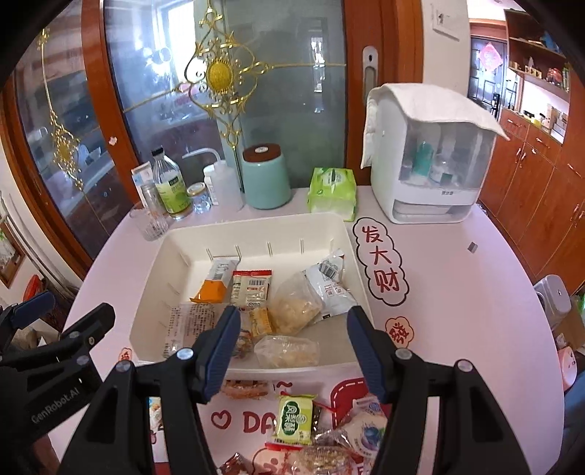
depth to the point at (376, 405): 20.9 cm
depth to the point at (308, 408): 20.6 cm
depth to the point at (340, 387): 24.9 cm
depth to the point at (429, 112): 25.7 cm
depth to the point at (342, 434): 18.2 cm
